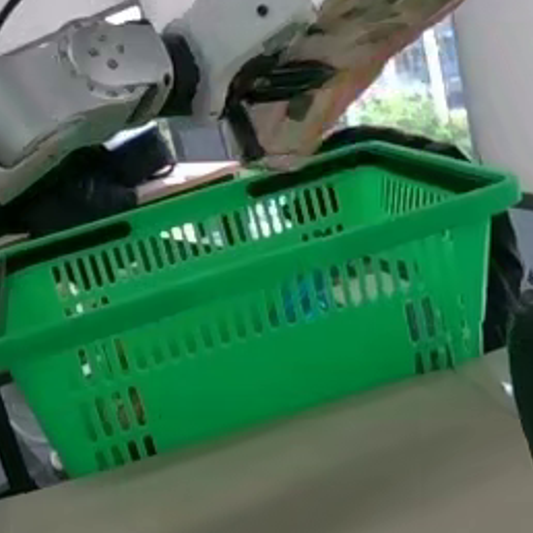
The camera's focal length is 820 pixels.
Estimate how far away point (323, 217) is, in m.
0.842
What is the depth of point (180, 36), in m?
0.412
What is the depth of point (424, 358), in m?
0.598
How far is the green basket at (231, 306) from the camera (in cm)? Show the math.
Real size ~ 35.3 cm
Endpoints: (14, 372), (488, 229)
Size in the image = sqrt((488 - 14)**2 + (372 - 229)**2) = 495 px
Depth = focal length * real size / size in the image = 820 * 35.3 / 495 = 58.5 cm
